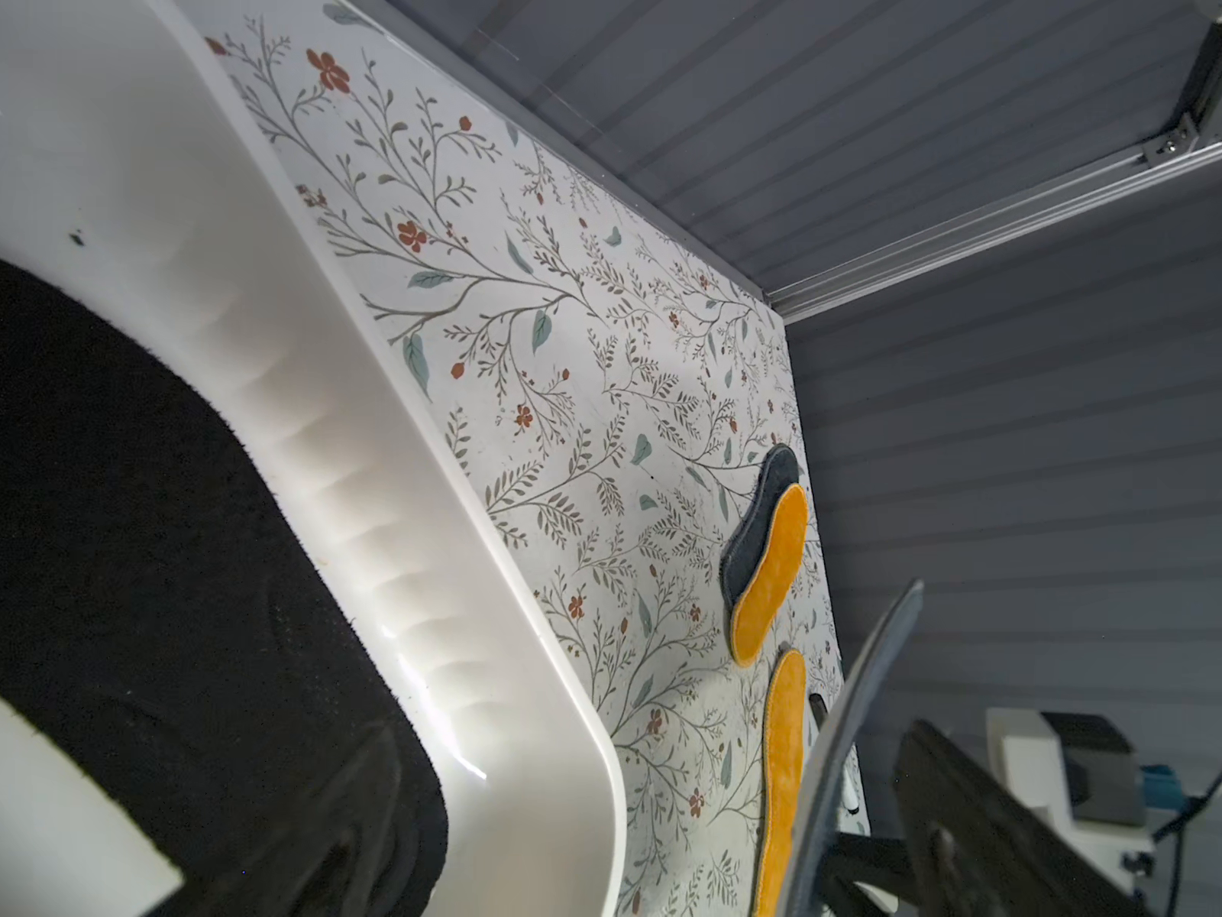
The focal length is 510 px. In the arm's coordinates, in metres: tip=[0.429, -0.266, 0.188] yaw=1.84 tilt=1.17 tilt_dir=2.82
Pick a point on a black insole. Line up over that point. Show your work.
Black insole: at (121, 590)
Going straight down, the gripper lands at: (317, 726)
Offset right in the image ≈ -0.058 m
Offset up in the image ≈ 0.035 m
Image right, in the arm's axes = (cos(yaw), sin(yaw)) = (cos(1.84), sin(1.84)) = (-0.266, 0.964)
Image up, in the arm's axes = (-sin(yaw), cos(yaw)) = (-0.964, -0.266)
Move = offset right × image right + offset up × image up = -0.058 × (-0.266, 0.964) + 0.035 × (-0.964, -0.266) = (-0.018, -0.065) m
Target = tip + move = (0.429, -0.266) + (-0.018, -0.065) = (0.411, -0.331) m
Distance to move = √((-0.018)² + (-0.065)²) = 0.067 m
Lined up before moving (within 0.02 m)? 0.067 ≥ 0.02, so no
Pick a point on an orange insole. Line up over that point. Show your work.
Orange insole: at (763, 597)
Going straight down, the gripper lands at: (317, 726)
Offset right in the image ≈ 0.391 m
Offset up in the image ≈ 0.088 m
Image right, in the arm's axes = (cos(yaw), sin(yaw)) = (cos(1.84), sin(1.84)) = (-0.266, 0.964)
Image up, in the arm's axes = (-sin(yaw), cos(yaw)) = (-0.964, -0.266)
Move = offset right × image right + offset up × image up = 0.391 × (-0.266, 0.964) + 0.088 × (-0.964, -0.266) = (-0.189, 0.354) m
Target = tip + move = (0.429, -0.266) + (-0.189, 0.354) = (0.240, 0.088) m
Distance to move = √((-0.189)² + 0.354²) = 0.401 m
Lined up before moving (within 0.02 m)? 0.401 ≥ 0.02, so no
